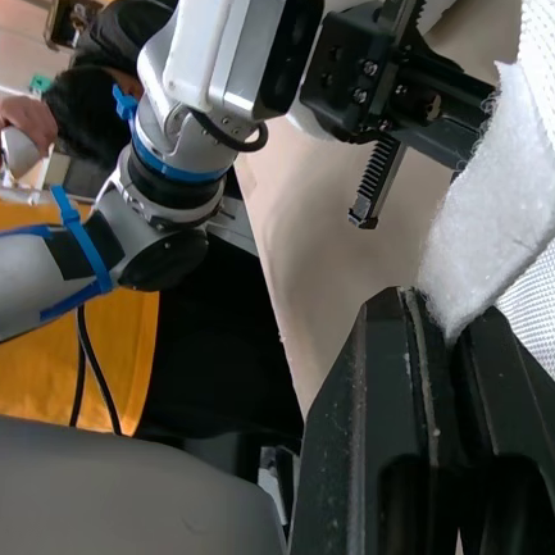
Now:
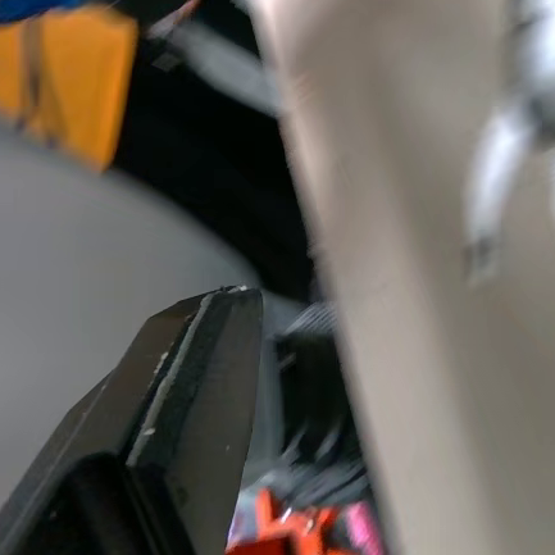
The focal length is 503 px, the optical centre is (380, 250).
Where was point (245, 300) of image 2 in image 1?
on the gripper
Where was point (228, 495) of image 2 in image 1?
on the gripper
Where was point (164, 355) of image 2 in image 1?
on the gripper
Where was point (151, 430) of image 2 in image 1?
on the gripper
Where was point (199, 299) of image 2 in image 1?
on the gripper
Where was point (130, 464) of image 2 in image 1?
on the gripper
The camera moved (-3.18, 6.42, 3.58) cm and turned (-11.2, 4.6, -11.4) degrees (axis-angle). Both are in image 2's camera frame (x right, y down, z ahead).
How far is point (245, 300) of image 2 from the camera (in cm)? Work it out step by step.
Match in image 1: it moves with the camera, so can't triangulate
Estimated depth ≈ 9.3 cm
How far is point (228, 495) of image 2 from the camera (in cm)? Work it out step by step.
Match in image 1: it moves with the camera, so can't triangulate
Estimated depth ≈ 7.5 cm
